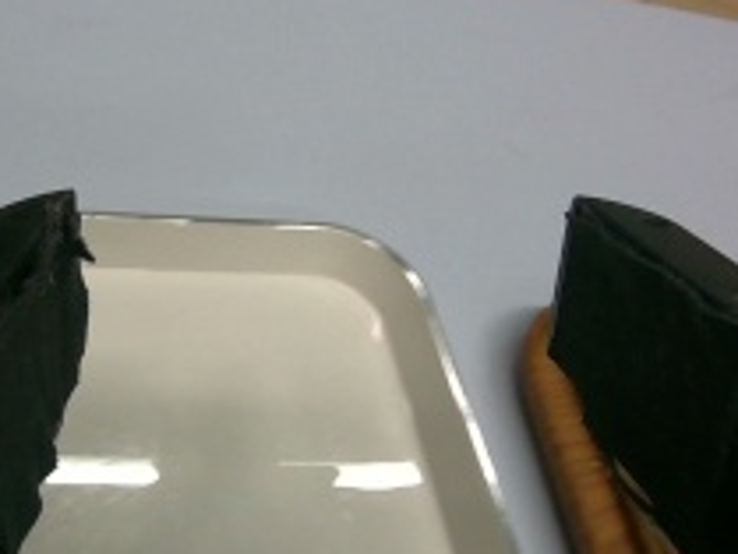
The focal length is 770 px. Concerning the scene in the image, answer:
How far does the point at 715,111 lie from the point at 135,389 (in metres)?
0.346

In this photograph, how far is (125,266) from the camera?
227 millimetres

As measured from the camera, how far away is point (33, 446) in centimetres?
7.8

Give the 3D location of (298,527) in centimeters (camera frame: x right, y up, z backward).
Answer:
(-1.9, -6.5, -20.4)

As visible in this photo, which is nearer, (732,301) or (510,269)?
(732,301)

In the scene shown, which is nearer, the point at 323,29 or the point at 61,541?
the point at 61,541

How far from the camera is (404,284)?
9.79 inches

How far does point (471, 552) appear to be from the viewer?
0.700ft

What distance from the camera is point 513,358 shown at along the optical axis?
0.268 meters

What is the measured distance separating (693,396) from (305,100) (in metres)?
0.246

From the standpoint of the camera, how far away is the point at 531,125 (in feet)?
1.165

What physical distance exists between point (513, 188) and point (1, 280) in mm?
270

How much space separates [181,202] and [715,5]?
1.499ft

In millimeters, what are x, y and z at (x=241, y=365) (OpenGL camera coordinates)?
(-38, -26, -225)

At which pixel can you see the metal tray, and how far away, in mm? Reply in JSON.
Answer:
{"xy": [245, 382], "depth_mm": 222}

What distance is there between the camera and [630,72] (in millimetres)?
417

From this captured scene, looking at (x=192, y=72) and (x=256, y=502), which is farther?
(x=192, y=72)

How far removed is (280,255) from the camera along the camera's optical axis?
9.63 inches
